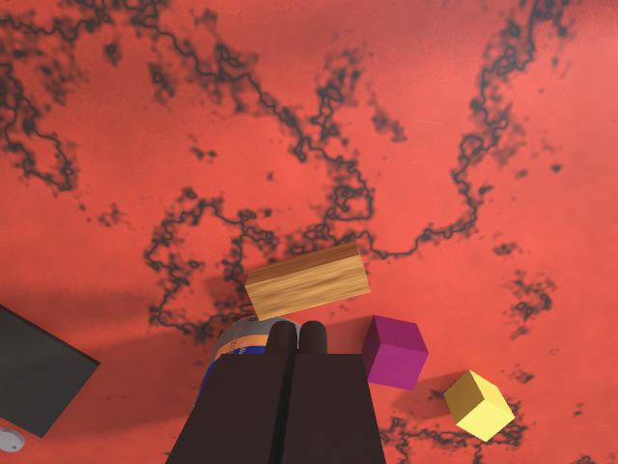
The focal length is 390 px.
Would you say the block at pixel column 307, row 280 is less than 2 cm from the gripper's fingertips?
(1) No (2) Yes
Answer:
1
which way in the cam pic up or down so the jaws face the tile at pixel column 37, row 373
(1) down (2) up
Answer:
1
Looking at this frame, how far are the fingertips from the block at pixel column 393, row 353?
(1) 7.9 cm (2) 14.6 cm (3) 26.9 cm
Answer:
1
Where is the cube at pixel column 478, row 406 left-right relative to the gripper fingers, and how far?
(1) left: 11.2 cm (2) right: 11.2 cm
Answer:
2
